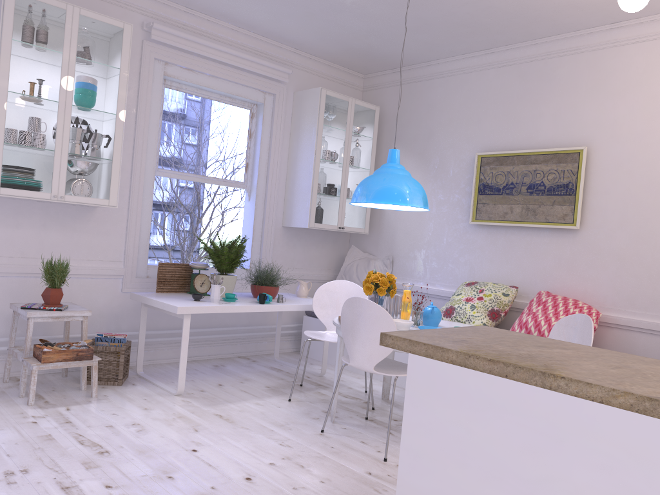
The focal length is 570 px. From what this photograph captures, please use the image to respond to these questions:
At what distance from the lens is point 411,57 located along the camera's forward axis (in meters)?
5.41

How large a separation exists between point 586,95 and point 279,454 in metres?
3.50

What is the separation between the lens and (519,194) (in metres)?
4.72

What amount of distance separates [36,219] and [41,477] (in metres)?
2.15

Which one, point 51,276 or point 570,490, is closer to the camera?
point 570,490

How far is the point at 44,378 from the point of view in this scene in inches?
158

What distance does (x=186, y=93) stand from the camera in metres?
4.96

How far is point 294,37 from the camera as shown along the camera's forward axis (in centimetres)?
513

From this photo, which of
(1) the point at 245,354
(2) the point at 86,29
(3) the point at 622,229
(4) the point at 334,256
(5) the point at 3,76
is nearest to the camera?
(5) the point at 3,76

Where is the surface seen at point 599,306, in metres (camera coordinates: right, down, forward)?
(2.02, 0.44, 4.27)

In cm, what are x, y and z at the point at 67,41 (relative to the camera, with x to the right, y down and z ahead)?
(-173, -135, 376)

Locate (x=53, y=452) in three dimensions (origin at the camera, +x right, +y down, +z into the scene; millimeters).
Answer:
(-1345, 994, 2777)

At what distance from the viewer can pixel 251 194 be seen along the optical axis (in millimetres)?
5449

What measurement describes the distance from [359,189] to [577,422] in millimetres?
2598

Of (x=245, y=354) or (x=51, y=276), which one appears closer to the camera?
(x=51, y=276)

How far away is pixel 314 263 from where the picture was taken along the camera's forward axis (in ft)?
19.4

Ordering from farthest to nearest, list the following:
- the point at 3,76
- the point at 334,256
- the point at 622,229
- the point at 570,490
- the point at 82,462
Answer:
the point at 334,256 → the point at 622,229 → the point at 3,76 → the point at 82,462 → the point at 570,490

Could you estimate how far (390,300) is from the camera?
12.5 feet

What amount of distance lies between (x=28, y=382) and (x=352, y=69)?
163 inches

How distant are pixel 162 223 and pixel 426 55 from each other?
185 inches

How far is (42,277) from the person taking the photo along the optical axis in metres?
3.74

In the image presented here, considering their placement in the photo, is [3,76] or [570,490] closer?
[570,490]

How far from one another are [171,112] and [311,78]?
5.02 feet
